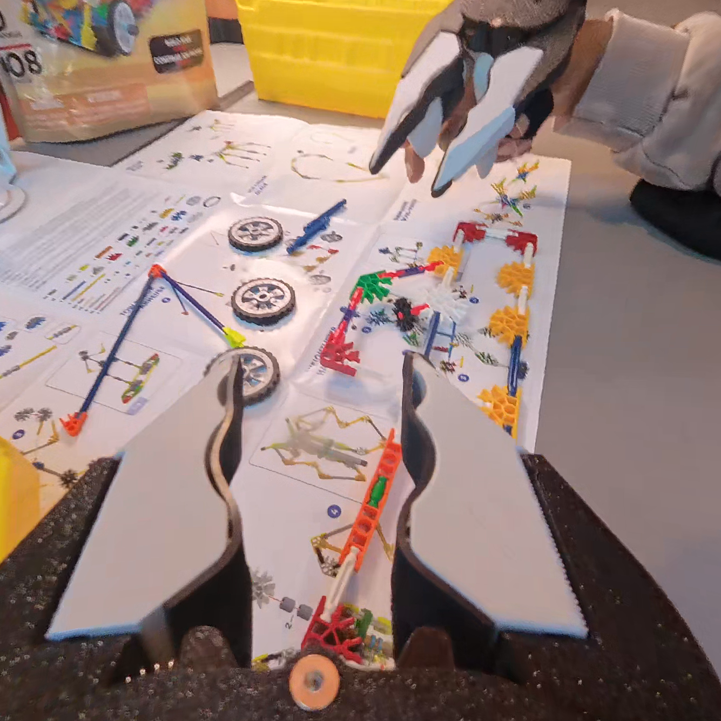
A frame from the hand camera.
Q: How far back from the lens is the picture box seen at [112, 1]? Answer in cm. Use a full sentence.
A: From the lens, the picture box seen at [112, 1] is about 45.6 cm away.
Q: Which is nearer in depth, the point at [176, 207] or the red connector seen at [330, 629]? Use a full sentence.
A: In the depth comparison of the point at [176, 207] and the red connector seen at [330, 629], the closer one is the red connector seen at [330, 629].
Q: How far does the point at [715, 369] lie from the point of view of this shot? Answer in cm. Use a full sentence.
A: From where the picture was taken, the point at [715, 369] is about 28.2 cm away.
Q: depth of the point at [519, 362]
Answer in cm. Use a full sentence.
A: The distance from the camera to the point at [519, 362] is 26.9 cm.
Q: From where this photo was taken, how far away is the point at [673, 196]? Answer in cm. Use a full sentence.
A: The distance from the camera to the point at [673, 196] is 39.4 cm.
Q: Farther one, the point at [270, 281] or the point at [597, 230]? Use a full sentence.
A: Of the point at [270, 281] and the point at [597, 230], the one with the larger depth is the point at [597, 230].
Q: Quick one: depth of the point at [372, 316]? Answer in cm. Use a full sentence.
A: The point at [372, 316] appears at a camera distance of 30.4 cm.
Q: How far is the picture box seen at [112, 1] away from the red connector seen at [330, 629]? Answer in cm. Use a full sentence.
A: The segment joining the picture box seen at [112, 1] and the red connector seen at [330, 629] has a length of 59.7 cm.
